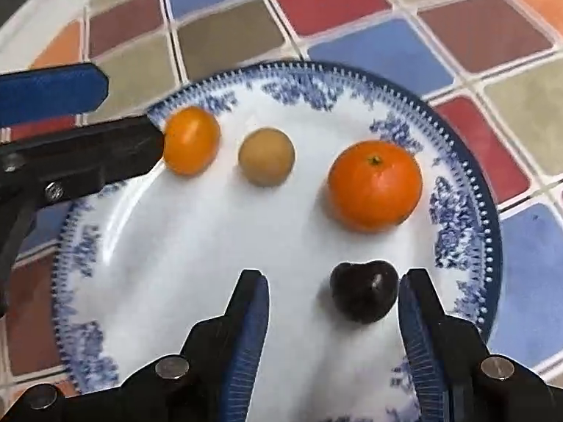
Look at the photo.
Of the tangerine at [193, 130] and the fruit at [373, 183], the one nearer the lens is the fruit.
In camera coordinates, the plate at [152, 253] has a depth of 8 inches.
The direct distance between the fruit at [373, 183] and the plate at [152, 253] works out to 5 inches.
